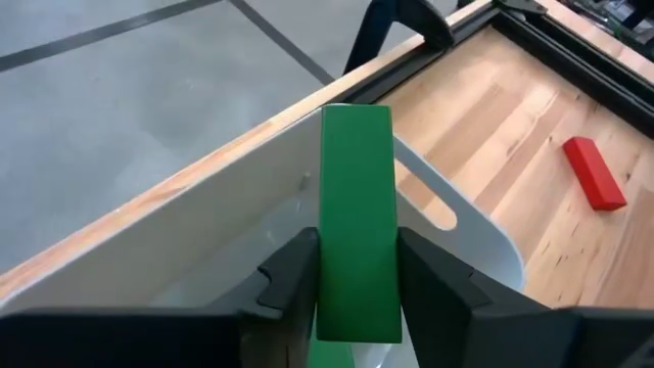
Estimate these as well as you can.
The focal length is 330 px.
- Estimate the actual length of the green block seen at (x=360, y=318). (in mm)
= 71
- How big is the red block seen at (x=603, y=192) along its longest side? (in mm)
= 78
- Set the gripper width for the red block seen at (x=603, y=192): how wide is it? (in mm)
= 28
- how wide the green block seen at (x=360, y=318) is? (in mm)
= 23
- Q: distance between the green block seen at (x=360, y=318) and the red block seen at (x=603, y=192)? (in mm)
= 324
